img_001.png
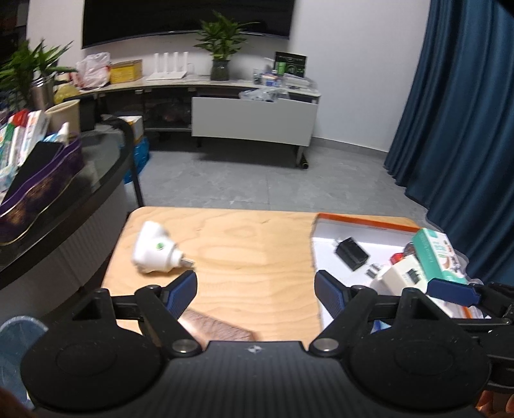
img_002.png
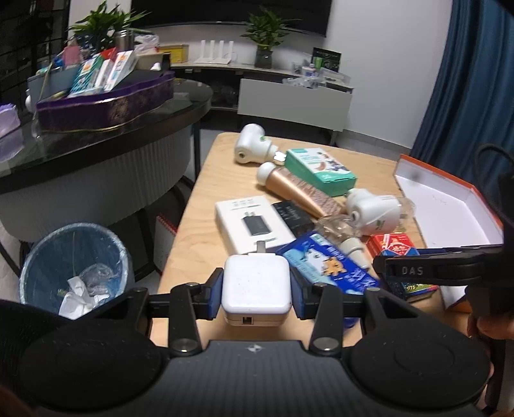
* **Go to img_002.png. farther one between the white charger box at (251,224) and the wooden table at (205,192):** the wooden table
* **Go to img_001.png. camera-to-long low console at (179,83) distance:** 105.5 cm
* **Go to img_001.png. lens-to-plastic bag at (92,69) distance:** 93.1 cm
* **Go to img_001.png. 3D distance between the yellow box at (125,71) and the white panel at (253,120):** 86.2 cm
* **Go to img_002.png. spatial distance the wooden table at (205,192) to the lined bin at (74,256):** 31.9 cm
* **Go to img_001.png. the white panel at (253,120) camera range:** 108.7 cm
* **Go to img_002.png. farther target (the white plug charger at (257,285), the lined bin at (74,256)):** the lined bin
